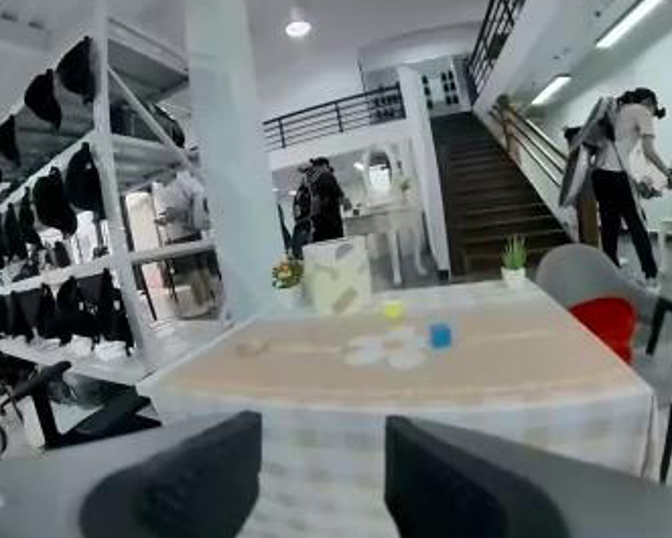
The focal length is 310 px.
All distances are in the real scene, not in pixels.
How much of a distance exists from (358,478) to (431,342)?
0.251 metres

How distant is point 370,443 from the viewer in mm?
364

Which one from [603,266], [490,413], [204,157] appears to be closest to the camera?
[490,413]

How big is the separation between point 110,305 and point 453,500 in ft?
3.433

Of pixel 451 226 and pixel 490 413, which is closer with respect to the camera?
pixel 490 413

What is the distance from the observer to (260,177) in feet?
4.256

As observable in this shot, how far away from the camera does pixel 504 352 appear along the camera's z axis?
433 mm

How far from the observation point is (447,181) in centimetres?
285.4

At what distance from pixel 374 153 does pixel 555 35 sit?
8.579ft

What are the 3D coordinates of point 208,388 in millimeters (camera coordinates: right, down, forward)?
(-213, 201, 469)

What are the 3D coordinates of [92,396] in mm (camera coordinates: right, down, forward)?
(-1509, 804, 1514)

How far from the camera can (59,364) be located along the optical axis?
85.0 cm

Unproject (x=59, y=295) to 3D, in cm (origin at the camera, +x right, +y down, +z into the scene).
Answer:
(-98.4, 9.6, 86.3)

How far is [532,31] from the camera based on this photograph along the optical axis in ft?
8.540

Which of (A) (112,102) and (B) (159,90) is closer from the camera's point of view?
(A) (112,102)

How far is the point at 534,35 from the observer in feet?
8.573

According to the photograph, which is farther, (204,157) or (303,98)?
(303,98)

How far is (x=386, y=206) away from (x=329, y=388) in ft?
9.643

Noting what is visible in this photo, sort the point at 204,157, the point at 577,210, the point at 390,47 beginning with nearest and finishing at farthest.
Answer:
the point at 204,157 → the point at 577,210 → the point at 390,47

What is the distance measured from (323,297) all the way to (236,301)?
2.076 ft

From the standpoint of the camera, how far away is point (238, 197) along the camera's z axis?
119.6 centimetres

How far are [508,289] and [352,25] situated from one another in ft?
21.703

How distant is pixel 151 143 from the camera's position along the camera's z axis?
1039mm
